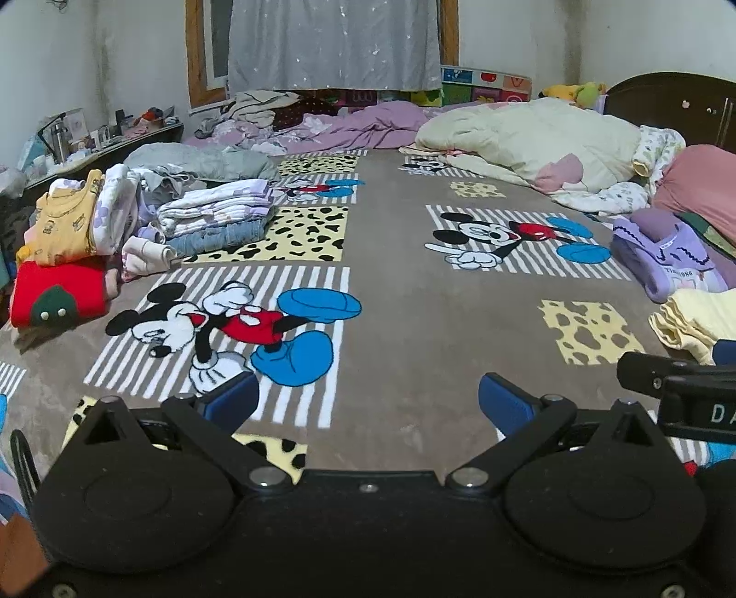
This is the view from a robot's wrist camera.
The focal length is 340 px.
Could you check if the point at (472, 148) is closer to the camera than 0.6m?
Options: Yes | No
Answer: No
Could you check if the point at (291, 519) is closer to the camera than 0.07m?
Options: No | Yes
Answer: Yes
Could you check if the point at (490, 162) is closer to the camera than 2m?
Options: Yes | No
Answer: Yes
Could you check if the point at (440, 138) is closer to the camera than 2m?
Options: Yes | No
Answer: Yes
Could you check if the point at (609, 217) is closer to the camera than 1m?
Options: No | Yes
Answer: Yes
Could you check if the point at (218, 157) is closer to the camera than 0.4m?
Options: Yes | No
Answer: No
